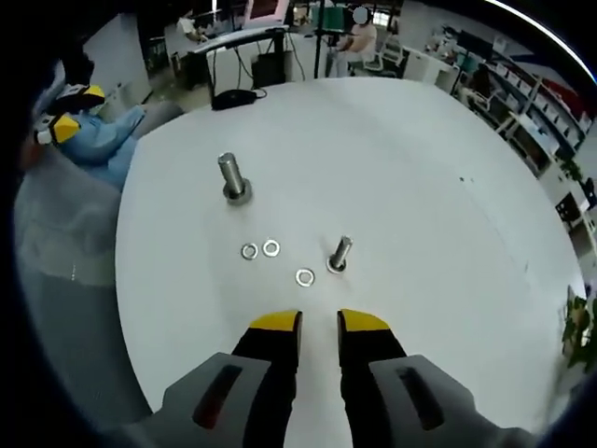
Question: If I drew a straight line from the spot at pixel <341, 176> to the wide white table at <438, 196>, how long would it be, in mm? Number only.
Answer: 155

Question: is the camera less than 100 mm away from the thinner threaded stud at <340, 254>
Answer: No

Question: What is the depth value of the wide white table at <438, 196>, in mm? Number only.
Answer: 256

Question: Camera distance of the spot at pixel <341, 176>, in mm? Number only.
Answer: 262

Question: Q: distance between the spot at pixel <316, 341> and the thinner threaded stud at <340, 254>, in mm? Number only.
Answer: 85

